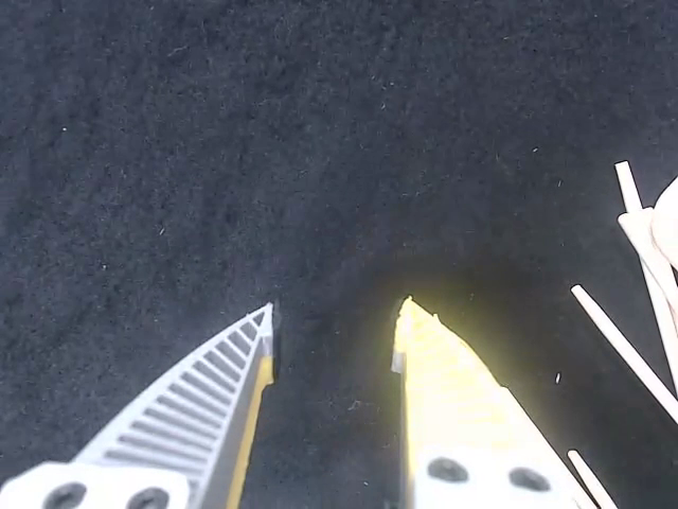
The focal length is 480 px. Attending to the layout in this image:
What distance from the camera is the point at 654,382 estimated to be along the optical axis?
0.670 ft

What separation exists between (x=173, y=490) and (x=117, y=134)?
160 millimetres

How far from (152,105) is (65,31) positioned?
0.045m

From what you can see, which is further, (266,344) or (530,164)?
(530,164)

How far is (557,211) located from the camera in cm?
20.2

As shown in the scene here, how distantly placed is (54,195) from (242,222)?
7.5 centimetres

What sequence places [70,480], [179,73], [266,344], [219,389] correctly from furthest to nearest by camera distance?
1. [179,73]
2. [266,344]
3. [219,389]
4. [70,480]

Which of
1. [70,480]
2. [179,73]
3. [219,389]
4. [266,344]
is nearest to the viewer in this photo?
[70,480]

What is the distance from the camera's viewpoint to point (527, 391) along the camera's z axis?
203 millimetres

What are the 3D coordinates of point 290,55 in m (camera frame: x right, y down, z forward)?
(-0.014, -0.078, 0.195)

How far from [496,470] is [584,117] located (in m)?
0.174

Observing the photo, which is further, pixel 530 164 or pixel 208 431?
pixel 530 164

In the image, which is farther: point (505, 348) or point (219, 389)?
point (505, 348)

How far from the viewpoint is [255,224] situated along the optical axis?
0.645 ft

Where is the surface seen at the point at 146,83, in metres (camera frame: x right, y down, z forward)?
(-0.072, -0.066, 0.193)

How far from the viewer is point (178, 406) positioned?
0.090 metres

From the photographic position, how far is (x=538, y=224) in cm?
20.2

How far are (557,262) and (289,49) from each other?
0.463 ft

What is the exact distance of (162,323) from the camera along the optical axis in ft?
0.645

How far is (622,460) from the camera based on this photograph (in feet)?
0.676

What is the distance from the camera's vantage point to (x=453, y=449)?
7.9 cm

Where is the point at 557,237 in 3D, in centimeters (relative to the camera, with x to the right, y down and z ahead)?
(9.7, -0.5, 20.2)
